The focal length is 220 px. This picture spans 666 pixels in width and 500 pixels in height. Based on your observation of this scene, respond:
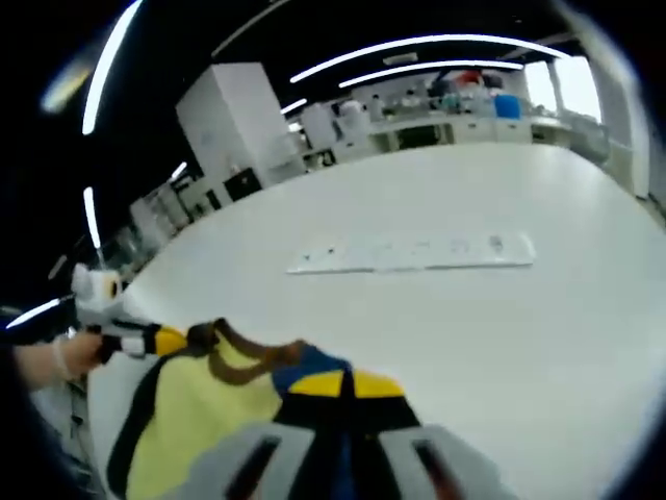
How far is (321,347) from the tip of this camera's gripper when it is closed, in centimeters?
6.1

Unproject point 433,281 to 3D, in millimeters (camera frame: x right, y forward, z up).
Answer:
(86, 193, -13)

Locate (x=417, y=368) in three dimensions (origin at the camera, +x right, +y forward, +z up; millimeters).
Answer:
(53, 136, -71)

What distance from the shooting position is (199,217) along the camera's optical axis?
433.9 cm

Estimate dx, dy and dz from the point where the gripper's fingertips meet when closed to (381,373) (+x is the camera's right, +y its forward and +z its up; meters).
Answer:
(0.017, 0.015, -0.021)

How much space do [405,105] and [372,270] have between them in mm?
4850

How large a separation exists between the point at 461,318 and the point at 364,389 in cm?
10.7

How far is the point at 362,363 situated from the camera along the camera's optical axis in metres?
0.155

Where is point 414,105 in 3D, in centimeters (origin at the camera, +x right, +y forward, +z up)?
(152.4, 347.9, 342.1)

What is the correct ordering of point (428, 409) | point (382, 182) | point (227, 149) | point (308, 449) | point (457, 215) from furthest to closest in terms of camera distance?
1. point (227, 149)
2. point (382, 182)
3. point (457, 215)
4. point (428, 409)
5. point (308, 449)

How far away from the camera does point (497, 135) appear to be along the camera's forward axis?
4.120 feet

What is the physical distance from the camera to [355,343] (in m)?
0.172

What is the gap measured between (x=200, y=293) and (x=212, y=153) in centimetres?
290.3

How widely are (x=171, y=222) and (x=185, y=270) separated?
5401mm

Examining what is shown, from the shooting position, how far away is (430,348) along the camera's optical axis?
145 millimetres

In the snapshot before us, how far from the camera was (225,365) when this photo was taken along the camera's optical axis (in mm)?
179

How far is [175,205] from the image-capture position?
426.7cm

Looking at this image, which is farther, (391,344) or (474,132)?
(474,132)

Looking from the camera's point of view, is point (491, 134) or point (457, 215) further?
point (491, 134)

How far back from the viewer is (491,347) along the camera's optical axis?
4.85 inches

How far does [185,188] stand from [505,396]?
229.60 inches

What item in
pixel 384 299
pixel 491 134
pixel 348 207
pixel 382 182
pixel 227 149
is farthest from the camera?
pixel 227 149

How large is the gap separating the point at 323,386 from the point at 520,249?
0.752 ft

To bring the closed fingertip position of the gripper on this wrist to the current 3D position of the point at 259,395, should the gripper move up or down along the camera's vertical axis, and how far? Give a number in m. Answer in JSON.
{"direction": "down", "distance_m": 0.044}

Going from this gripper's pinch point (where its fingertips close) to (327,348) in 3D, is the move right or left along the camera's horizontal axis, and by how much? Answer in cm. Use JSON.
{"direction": "left", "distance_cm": 2.4}

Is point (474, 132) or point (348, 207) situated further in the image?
point (474, 132)

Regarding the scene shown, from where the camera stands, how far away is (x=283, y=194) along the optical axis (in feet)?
2.276
